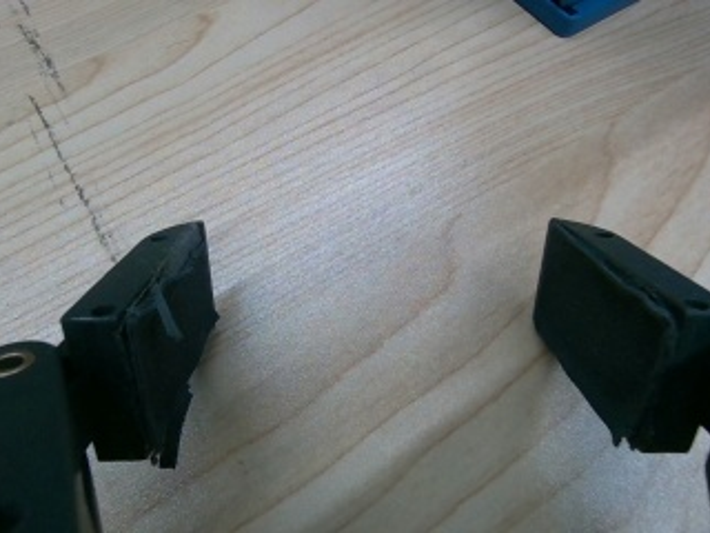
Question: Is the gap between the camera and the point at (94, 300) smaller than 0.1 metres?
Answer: Yes.

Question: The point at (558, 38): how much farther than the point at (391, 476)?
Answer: 0.055 metres.

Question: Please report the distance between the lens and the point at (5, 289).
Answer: 0.108 metres.

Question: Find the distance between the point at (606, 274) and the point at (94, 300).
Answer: 0.076 metres.

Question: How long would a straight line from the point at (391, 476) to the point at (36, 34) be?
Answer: 0.160 metres.

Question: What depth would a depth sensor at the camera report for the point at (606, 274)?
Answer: 0.075 metres.

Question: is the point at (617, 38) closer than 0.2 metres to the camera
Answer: Yes.

